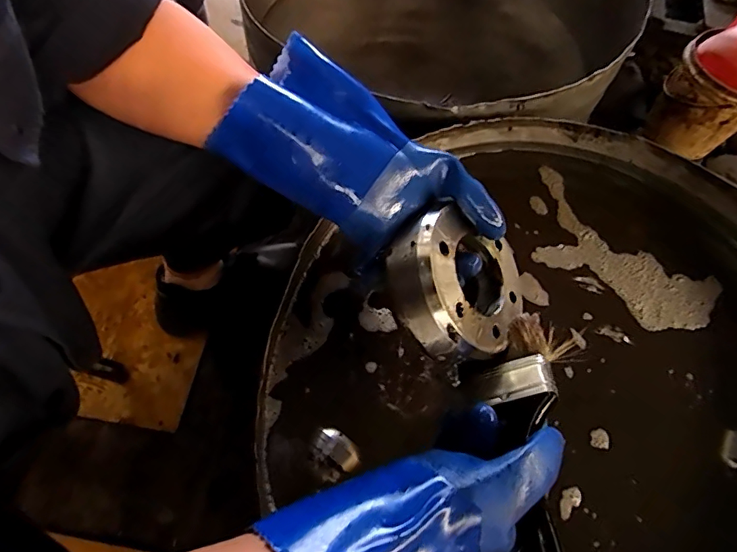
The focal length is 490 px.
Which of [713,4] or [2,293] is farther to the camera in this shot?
[713,4]

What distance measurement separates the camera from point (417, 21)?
3.383 ft

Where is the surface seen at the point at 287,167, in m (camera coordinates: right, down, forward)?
(-0.060, -0.081, 0.365)

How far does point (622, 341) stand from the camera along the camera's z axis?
512 mm

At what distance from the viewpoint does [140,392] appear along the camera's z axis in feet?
2.584

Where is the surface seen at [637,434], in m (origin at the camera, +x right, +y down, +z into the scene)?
(0.258, 0.151, 0.469)

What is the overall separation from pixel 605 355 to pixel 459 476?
11.01 inches

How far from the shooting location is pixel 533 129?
0.586 meters

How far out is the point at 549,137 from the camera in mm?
593

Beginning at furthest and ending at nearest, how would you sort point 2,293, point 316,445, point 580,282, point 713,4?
point 713,4 → point 580,282 → point 316,445 → point 2,293

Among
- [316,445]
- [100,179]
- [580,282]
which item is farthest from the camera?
[580,282]

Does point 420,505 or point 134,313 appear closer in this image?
point 420,505

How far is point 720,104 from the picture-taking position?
848 mm

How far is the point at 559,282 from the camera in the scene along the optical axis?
53.9cm

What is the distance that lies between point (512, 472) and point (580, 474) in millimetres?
199

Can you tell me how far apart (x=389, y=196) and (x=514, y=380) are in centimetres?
16.7

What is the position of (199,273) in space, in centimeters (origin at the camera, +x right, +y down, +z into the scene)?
(-24.5, -0.3, 70.8)

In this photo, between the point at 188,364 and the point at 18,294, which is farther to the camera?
the point at 188,364

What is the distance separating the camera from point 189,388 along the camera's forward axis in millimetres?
786

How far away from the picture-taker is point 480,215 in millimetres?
389

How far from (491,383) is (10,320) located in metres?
0.318

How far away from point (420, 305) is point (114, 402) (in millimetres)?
632

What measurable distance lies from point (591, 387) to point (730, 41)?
0.754 metres
